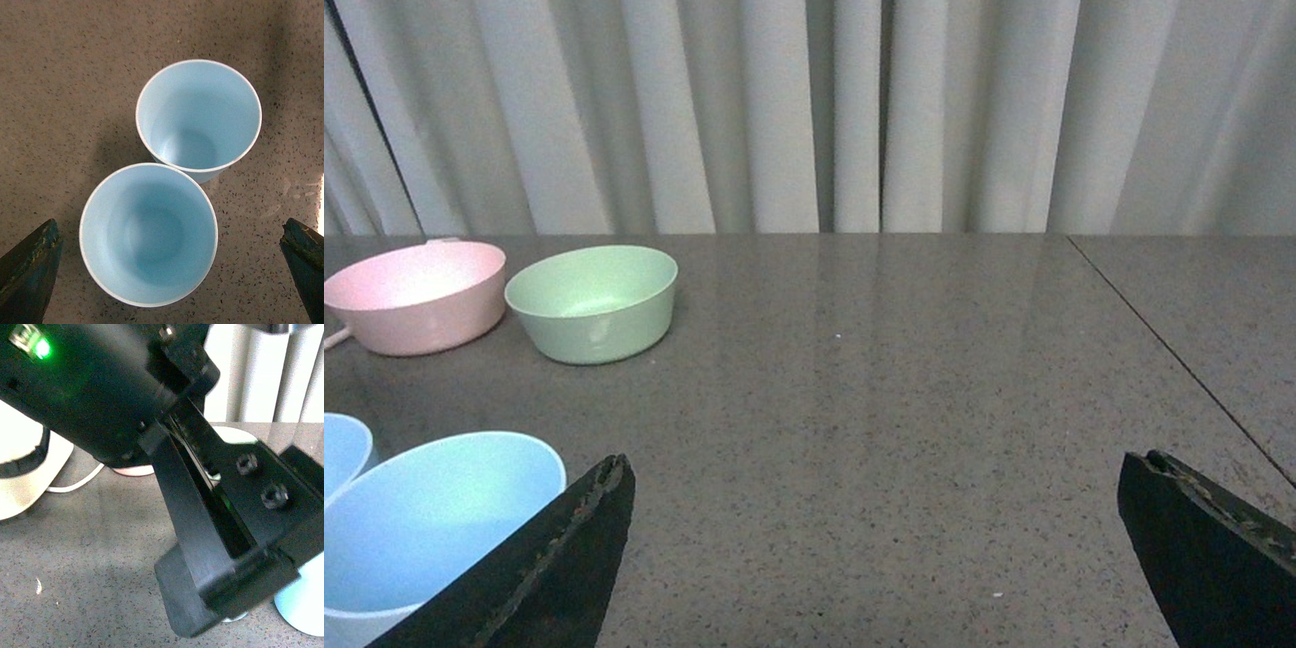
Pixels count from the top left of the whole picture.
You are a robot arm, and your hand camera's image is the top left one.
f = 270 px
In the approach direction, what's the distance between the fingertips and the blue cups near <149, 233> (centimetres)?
8.9
